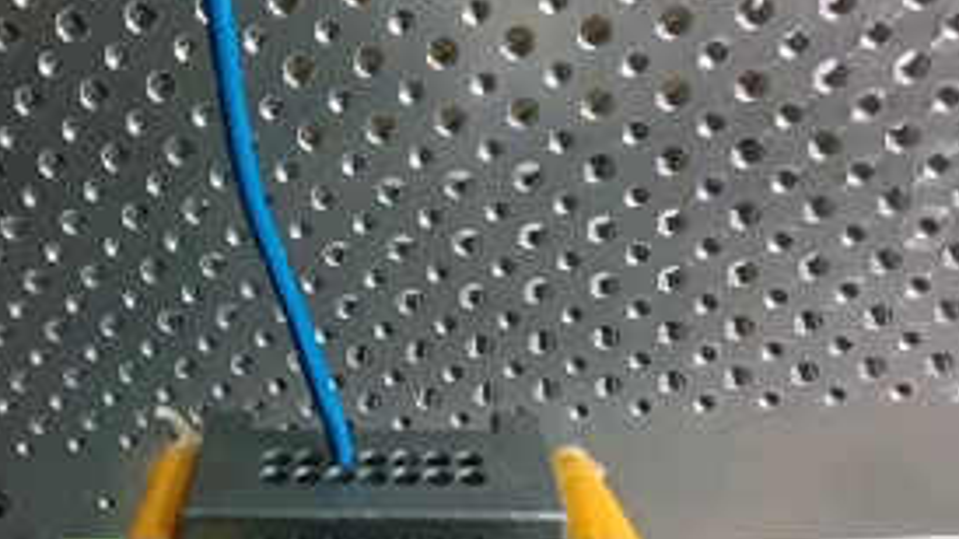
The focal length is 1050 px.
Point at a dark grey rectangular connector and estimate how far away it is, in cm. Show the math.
Location: (435, 516)
Edge pixels: (190, 502), (558, 502)
Span in pixels = 558 - 190 = 368 px
True span ≈ 4.2 cm
Depth = focal length · true span / span in pixels = 1050 · 4.2 / 368 = 12.0 cm
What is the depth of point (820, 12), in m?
0.27
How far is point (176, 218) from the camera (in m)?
0.32
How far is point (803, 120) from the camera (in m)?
0.29
